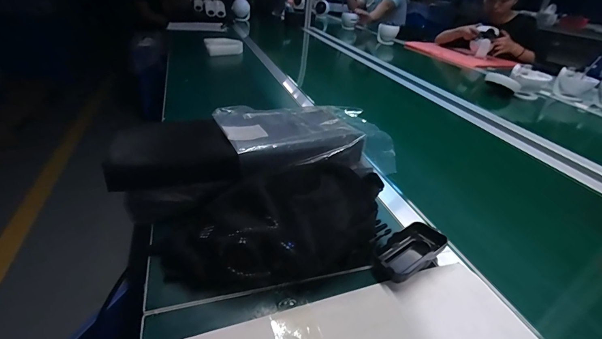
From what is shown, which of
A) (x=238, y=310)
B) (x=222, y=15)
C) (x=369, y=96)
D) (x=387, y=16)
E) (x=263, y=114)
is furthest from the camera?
(x=387, y=16)

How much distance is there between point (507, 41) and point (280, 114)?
58.09 inches

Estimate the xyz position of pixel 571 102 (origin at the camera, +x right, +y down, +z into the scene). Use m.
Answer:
(0.949, -0.234, 1.135)

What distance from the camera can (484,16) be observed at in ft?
5.153

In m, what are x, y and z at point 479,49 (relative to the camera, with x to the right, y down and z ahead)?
(0.864, -0.579, 1.565)

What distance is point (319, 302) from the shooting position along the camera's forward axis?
0.356 meters

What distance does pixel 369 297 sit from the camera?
36.8 centimetres

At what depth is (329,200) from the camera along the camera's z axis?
408 mm

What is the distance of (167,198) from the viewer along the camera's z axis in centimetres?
44.0

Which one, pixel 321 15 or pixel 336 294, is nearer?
pixel 336 294

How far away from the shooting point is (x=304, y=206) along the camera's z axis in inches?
16.08

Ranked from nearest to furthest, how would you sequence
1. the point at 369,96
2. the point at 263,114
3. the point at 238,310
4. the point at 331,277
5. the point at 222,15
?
1. the point at 238,310
2. the point at 331,277
3. the point at 263,114
4. the point at 222,15
5. the point at 369,96

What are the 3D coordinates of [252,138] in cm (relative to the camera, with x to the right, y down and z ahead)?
(-7.1, -4.6, 48.1)

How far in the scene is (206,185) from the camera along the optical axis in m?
0.464

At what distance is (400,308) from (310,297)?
10.0 cm

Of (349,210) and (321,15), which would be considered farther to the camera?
(321,15)

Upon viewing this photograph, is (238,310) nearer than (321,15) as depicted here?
Yes

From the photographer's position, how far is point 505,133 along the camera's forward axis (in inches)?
36.98

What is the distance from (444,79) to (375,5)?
989 mm

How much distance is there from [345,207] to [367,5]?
2.421 m

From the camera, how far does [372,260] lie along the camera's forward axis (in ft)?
1.356

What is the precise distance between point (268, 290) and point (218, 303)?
5.6cm

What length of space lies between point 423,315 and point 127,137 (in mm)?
1579
